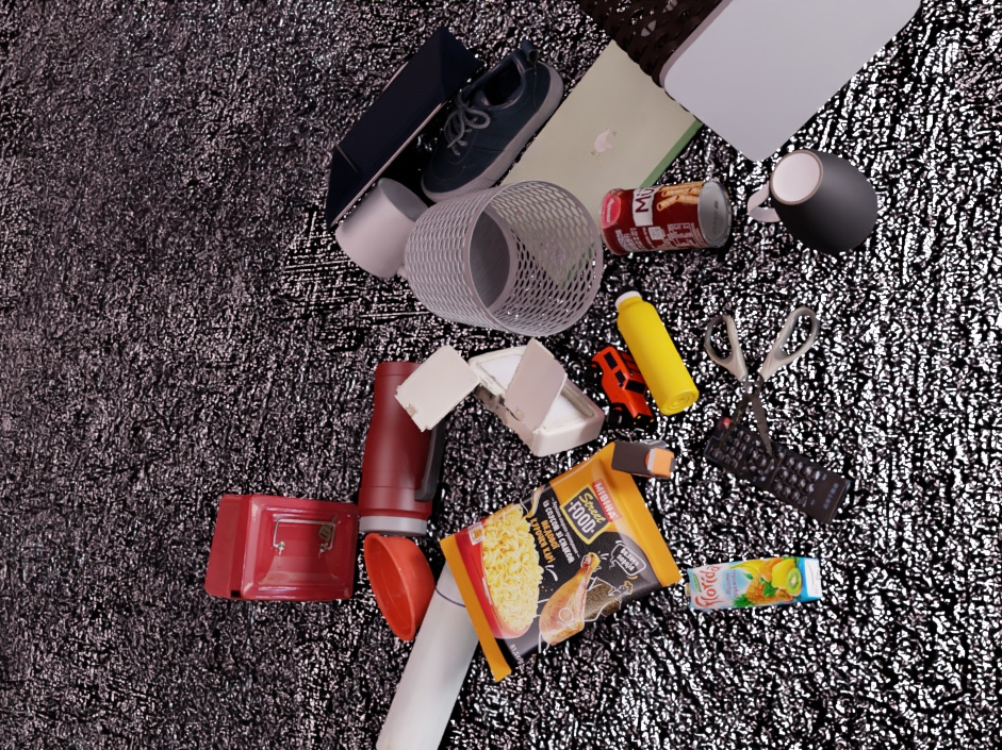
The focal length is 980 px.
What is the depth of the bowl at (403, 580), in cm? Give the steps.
Endpoints: (372, 533), (413, 639)
True size ≈ 13.1 cm
Size in pixels = √((413 − 372)² + (639 − 533)²) = 114 px
Distance from the camera = focal length × true size ÷ size in pixels = 980 × 13.1 ÷ 114 = 112.6 cm
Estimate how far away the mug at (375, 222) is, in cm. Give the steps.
Endpoints: (400, 183), (359, 267)
True size ≈ 11.9 cm
Size in pixels = √((400 − 359)² + (267 − 183)²) = 93 px
Distance from the camera = focal length × true size ÷ size in pixels = 980 × 11.9 ÷ 93 = 125.4 cm
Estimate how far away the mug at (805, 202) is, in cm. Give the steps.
Endpoints: (770, 174), (874, 227)
True size ≈ 10.9 cm
Size in pixels = √((874 − 770)² + (227 − 174)²) = 117 px
Distance from the camera = focal length × true size ÷ size in pixels = 980 × 10.9 ÷ 117 = 91.3 cm
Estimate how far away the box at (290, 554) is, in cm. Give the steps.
Endpoints: (211, 547), (356, 547)
True size ≈ 17.7 cm
Size in pixels = 356 − 211 = 145 px
Distance from the camera = focal length × true size ÷ size in pixels = 980 × 17.7 ÷ 145 = 119.6 cm
